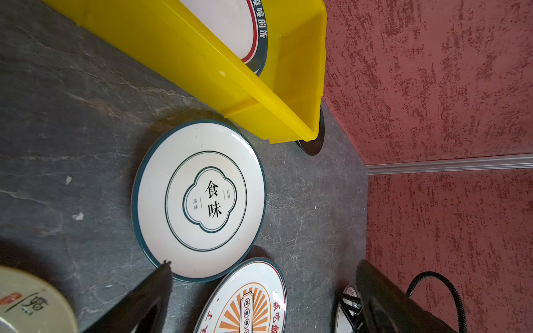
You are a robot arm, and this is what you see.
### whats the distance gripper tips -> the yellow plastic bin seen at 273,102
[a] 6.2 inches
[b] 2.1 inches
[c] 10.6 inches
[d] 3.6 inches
a

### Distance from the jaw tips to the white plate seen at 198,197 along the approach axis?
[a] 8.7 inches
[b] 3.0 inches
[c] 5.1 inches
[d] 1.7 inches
c

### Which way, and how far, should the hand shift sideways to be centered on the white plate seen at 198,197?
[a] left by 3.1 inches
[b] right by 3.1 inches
a

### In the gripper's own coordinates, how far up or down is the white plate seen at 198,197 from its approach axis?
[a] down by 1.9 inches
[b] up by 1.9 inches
a

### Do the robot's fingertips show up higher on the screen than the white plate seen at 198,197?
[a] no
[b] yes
a

